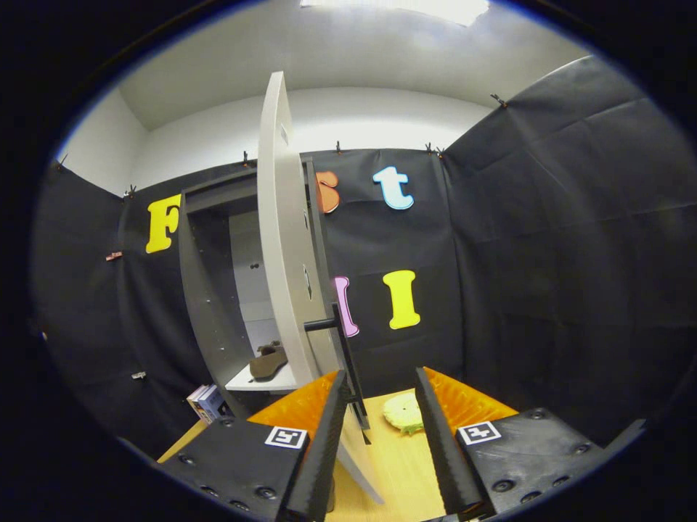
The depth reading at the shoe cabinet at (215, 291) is 66.3 centimetres.
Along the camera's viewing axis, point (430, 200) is 123.2 centimetres out.
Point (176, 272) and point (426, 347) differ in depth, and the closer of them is point (176, 272).
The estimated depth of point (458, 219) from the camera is 120.2 centimetres.
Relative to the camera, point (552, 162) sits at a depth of 52.1 centimetres.
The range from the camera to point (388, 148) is 126.0 centimetres.
